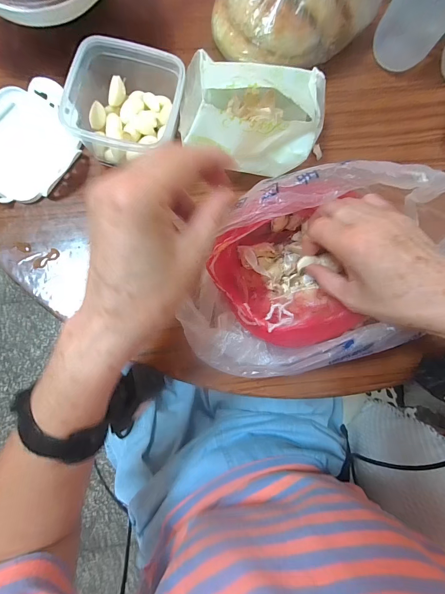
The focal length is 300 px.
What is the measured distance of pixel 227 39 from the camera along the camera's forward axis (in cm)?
32.5

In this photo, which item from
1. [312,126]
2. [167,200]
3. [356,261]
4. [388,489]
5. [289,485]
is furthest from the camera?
[388,489]

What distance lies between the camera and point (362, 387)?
319 millimetres

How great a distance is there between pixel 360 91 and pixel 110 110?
0.993 feet

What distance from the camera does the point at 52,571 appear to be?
23.3 cm

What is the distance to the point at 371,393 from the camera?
65.7cm

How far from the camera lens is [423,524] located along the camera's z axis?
16.63 inches

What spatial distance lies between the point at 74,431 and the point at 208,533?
181 mm

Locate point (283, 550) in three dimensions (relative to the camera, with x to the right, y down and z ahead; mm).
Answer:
(51, 212, 248)

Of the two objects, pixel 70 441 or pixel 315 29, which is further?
pixel 315 29

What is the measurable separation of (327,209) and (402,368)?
189 millimetres

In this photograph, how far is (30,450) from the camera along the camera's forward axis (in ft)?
0.67

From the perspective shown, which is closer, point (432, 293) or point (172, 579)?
point (432, 293)

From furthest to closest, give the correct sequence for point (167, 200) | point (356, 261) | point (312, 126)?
point (312, 126), point (356, 261), point (167, 200)

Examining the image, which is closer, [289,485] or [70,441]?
[70,441]

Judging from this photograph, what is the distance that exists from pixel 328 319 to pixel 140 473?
40.7cm

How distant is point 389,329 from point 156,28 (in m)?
0.50

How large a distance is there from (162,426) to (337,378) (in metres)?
0.35

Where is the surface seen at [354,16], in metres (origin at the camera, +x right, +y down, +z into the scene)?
(0.145, -0.307, 0.324)

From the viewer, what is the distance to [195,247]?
185 millimetres

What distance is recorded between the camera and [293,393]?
32.2 cm

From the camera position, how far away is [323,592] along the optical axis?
0.706 feet

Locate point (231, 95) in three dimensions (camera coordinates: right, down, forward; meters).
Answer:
(0.010, -0.223, 0.329)
